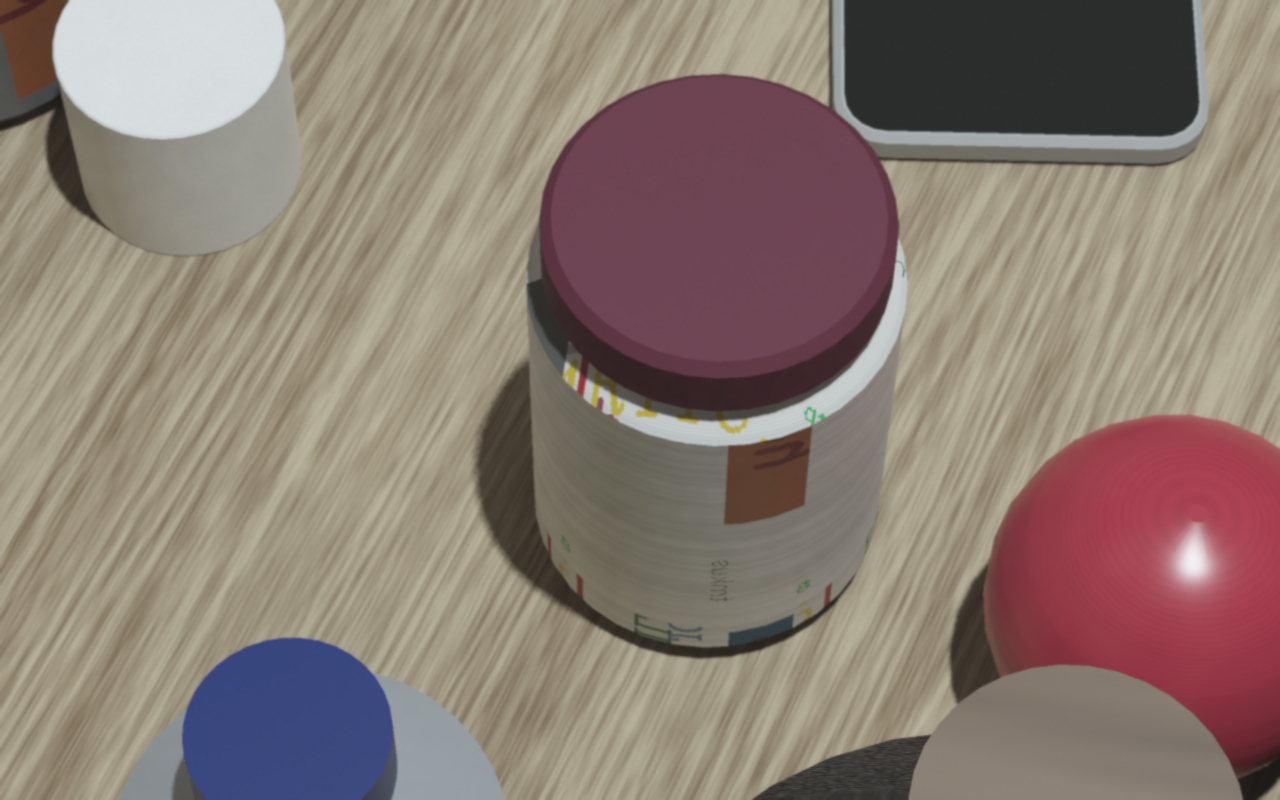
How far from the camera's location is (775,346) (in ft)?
1.912

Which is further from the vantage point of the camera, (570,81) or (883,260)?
(570,81)

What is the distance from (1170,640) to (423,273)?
18.1cm

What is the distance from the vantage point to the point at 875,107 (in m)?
0.721

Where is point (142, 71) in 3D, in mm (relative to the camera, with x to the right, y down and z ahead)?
(-95, -63, 683)

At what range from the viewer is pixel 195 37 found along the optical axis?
68.7 centimetres

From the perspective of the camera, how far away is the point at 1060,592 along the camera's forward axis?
614mm

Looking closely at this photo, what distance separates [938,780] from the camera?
1.048 feet

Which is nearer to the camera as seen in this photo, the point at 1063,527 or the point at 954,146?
the point at 1063,527

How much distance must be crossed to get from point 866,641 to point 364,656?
94 mm

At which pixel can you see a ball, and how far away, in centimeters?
(1152, 571), 60.6 centimeters

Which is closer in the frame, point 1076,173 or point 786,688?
point 786,688

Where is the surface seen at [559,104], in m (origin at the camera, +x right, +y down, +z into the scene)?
(-0.016, -0.060, 0.731)

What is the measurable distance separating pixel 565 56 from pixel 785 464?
0.158 meters

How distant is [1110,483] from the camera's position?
24.27 inches

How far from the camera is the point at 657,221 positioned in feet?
1.951

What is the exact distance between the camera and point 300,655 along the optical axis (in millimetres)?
515

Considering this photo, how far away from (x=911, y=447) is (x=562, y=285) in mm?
124
